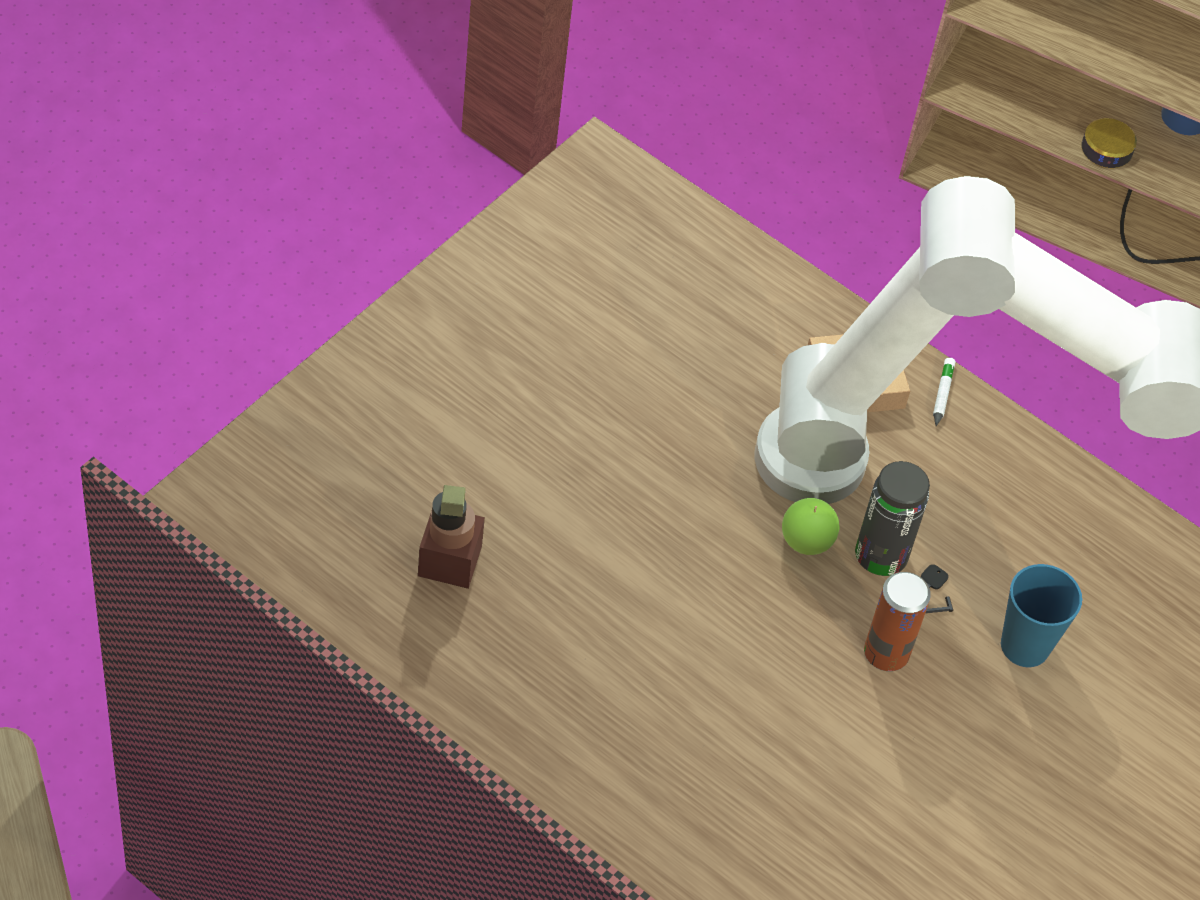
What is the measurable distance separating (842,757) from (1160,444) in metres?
1.54

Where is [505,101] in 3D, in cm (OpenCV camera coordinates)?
(-15.5, -57.3, 452.2)

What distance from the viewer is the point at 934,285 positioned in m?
2.91

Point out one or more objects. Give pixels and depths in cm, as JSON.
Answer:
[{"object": "can", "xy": [897, 621], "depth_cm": 302.9}, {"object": "marker", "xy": [943, 390], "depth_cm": 334.3}]

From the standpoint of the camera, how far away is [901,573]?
3036mm

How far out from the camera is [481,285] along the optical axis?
133.50 inches

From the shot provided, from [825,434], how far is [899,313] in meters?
0.21

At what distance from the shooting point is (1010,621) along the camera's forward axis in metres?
3.09

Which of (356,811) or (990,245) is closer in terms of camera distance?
(990,245)

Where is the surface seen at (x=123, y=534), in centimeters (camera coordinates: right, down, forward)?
(-53.1, 9.4, 306.8)

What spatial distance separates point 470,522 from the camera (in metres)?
3.08

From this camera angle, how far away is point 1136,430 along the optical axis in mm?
2963

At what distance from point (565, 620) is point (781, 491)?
12.32 inches

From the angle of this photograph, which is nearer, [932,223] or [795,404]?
[932,223]

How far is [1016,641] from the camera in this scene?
3.10 m

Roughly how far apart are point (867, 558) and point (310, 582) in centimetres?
64.0

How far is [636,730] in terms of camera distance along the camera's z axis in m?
3.05

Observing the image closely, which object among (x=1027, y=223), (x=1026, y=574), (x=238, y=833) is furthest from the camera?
(x=1027, y=223)
